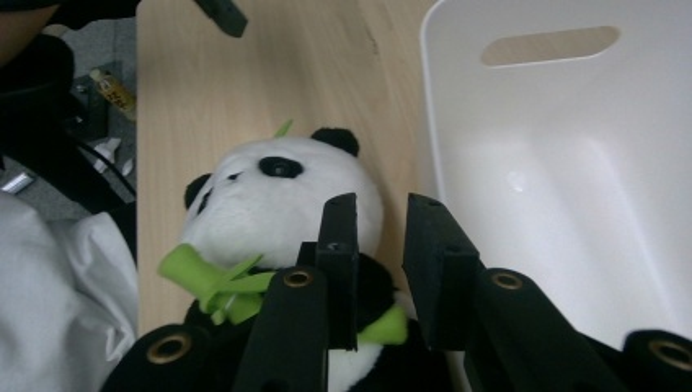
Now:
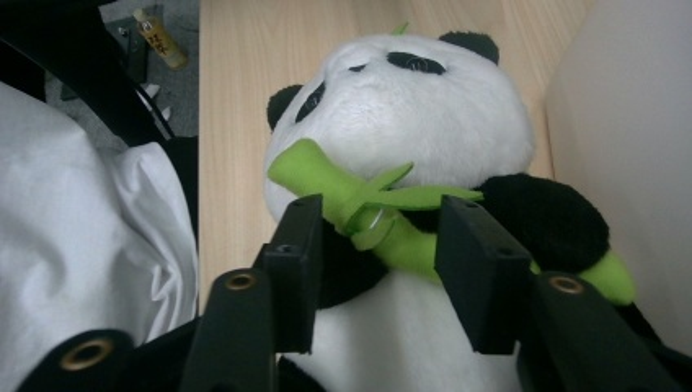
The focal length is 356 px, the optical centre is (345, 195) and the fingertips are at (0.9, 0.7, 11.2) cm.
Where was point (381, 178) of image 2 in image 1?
[234, 270]
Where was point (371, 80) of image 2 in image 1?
[237, 191]
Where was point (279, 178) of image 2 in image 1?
[165, 274]
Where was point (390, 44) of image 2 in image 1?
[264, 152]
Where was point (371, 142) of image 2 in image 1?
[236, 238]
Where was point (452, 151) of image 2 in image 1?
[298, 237]
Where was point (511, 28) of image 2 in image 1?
[393, 104]
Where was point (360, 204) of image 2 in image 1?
[214, 292]
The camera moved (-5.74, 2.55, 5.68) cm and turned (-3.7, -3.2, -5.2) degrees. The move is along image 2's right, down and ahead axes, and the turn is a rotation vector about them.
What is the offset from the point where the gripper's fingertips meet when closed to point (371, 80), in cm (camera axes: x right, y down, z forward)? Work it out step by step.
In image 1: (237, 191)
Lens distortion: small
With the camera's turn undone = (237, 191) rotated by (3.7, 3.2, 5.2) degrees = (260, 159)
Parallax in x = 260 - 371 = -111 px
Pixels from centre = 260 - 345 = -85 px
Depth = (focal length * move right - pixels from centre * move ahead) / parallax = (356 * (-5.74) - (-85) * 5.68) / (-111) = (-2043.44 - (-482.8)) / (-111) = -1560.64 / (-111) = 14.1 cm
Right of the camera = (x - centre x) * depth / focal length = (371 - 345) * 14.1 / 356 = 1.0 cm
Down from the camera = (y - centre y) * depth / focal length = (80 - 195) * 14.1 / 356 = -4.6 cm
Offset = (right, down, depth) - fingertips = (1.0, -4.6, 14.1) - (0.9, 0.7, 11.2) = (0.1, -5.3, 2.9) cm
Would the fingertips close on that exact spot? no
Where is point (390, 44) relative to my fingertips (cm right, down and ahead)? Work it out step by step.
In image 1: (264, 152)
Lens distortion: small
With the camera's turn undone = (264, 152) rotated by (3.7, 3.2, 5.2) degrees = (289, 123)
Parallax in x = 289 - 390 = -101 px
Pixels from centre = 289 - 345 = -56 px
Depth = (focal length * move right - pixels from centre * move ahead) / parallax = (356 * (-5.74) - (-56) * 5.68) / (-101) = (-2043.44 - (-318.08)) / (-101) = -1725.36 / (-101) = 17.1 cm
Right of the camera = (x - centre x) * depth / focal length = (390 - 345) * 17.1 / 356 = 2.2 cm
Down from the camera = (y - centre y) * depth / focal length = (44 - 195) * 17.1 / 356 = -7.3 cm
Offset = (right, down, depth) - fingertips = (2.2, -7.3, 17.1) - (0.9, 0.7, 11.2) = (1.3, -8.0, 5.9) cm
Would the fingertips close on that exact spot? no
